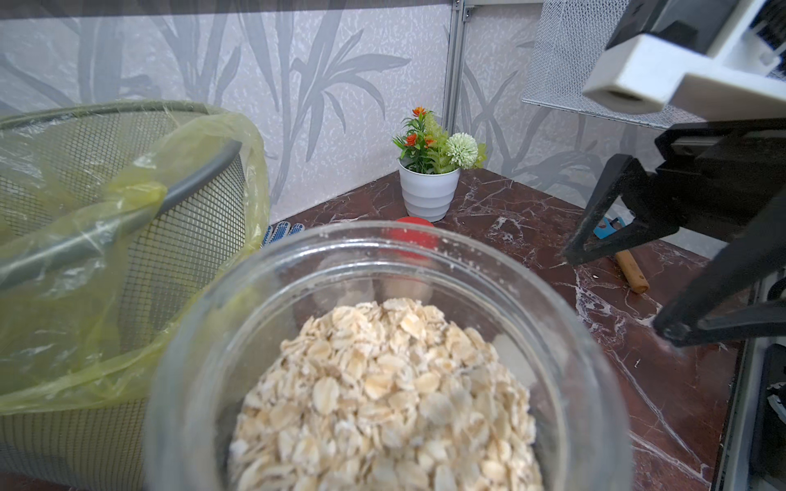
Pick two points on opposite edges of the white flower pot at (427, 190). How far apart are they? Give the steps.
Actual size: about 10.4 cm
Opposite edges: (402, 191), (453, 196)
Apparent size = sqrt((453 - 402)^2 + (196 - 191)^2) = 51 px
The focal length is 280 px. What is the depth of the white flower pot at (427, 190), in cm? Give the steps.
Depth = focal length * actual size / apparent size = 280 * 10.4 / 51 = 57.1 cm
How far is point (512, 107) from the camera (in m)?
0.73
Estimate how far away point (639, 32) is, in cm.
12.2
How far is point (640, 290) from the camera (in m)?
0.45
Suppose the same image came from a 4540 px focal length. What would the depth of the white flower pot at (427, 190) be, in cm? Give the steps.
Depth = focal length * actual size / apparent size = 4540 * 10.4 / 51 = 925.8 cm
